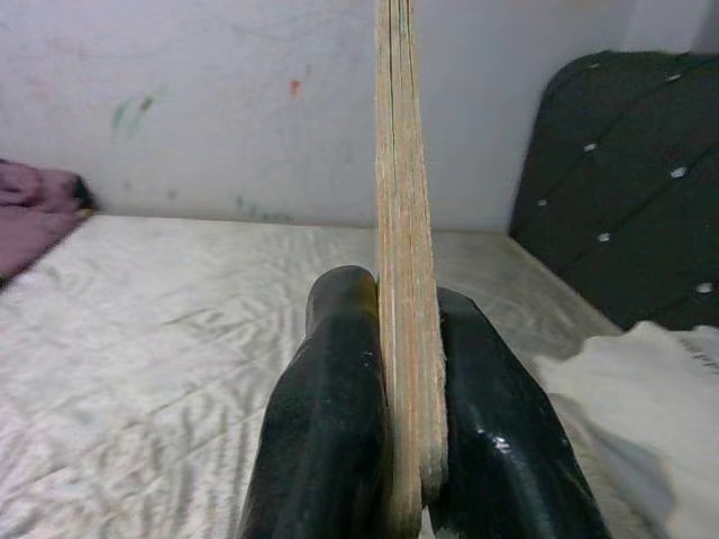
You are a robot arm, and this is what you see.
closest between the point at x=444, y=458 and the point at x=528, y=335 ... point at x=444, y=458
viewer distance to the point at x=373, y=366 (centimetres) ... 6.4
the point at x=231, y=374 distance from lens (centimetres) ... 74.5
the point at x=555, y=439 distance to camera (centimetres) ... 5.8
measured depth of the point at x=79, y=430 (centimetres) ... 61.3
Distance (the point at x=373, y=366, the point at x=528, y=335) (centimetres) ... 96.6
